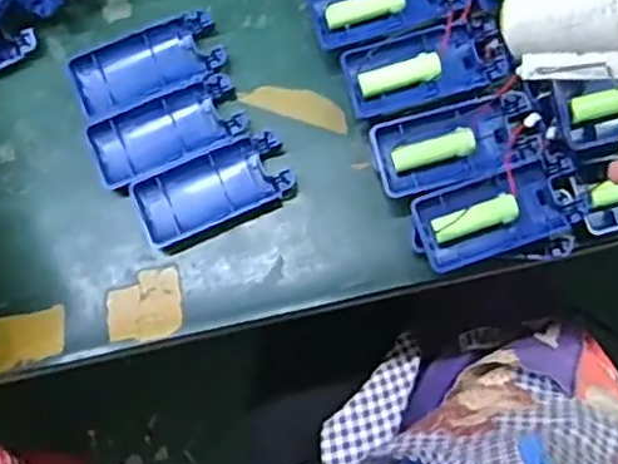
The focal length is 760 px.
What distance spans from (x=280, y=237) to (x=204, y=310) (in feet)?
0.202

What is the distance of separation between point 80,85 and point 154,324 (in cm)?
15.4

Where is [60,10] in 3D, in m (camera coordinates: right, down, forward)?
(-0.156, -0.140, 0.491)

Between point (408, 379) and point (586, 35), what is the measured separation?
0.313 metres

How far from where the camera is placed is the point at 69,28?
49.4 cm

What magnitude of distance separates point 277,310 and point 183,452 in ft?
2.485

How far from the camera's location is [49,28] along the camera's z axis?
1.619 feet

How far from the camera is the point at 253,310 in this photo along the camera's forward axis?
1.482ft

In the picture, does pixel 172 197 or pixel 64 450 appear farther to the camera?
pixel 64 450

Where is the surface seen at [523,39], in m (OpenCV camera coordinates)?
(0.097, -0.087, 0.341)

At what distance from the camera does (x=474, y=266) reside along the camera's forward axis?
436 mm

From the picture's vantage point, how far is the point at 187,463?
113.1cm

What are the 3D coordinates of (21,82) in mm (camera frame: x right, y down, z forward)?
(-179, -93, 486)

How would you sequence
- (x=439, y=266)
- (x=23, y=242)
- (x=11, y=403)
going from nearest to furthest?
(x=439, y=266), (x=23, y=242), (x=11, y=403)

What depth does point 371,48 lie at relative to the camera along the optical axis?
44.6cm

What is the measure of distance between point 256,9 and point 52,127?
0.148 metres

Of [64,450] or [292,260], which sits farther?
[64,450]

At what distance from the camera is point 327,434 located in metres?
0.536

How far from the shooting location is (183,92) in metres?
0.472

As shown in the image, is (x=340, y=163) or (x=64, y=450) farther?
(x=64, y=450)

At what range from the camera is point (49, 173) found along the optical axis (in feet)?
1.563

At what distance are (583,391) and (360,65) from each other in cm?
28.3

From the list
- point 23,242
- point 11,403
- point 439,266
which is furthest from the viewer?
point 11,403
